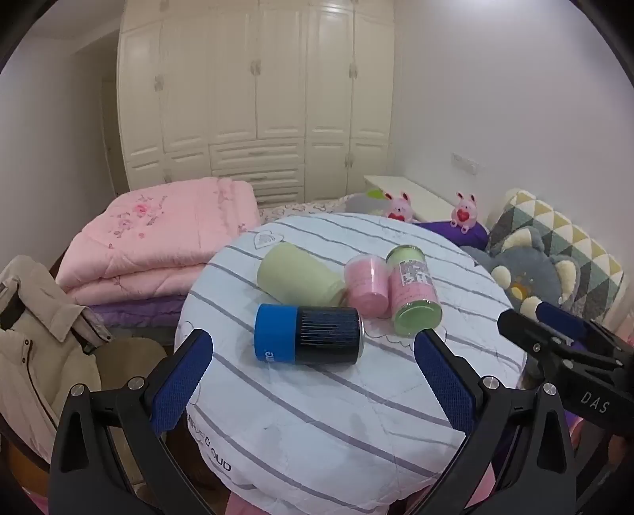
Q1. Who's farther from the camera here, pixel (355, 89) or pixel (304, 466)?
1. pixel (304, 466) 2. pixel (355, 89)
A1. 2

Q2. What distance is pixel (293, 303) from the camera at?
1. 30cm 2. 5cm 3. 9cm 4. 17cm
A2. 1

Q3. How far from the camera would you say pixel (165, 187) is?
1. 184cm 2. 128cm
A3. 2

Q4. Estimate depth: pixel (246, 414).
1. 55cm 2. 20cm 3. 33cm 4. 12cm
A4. 2

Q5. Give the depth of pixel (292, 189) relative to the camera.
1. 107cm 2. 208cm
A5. 2

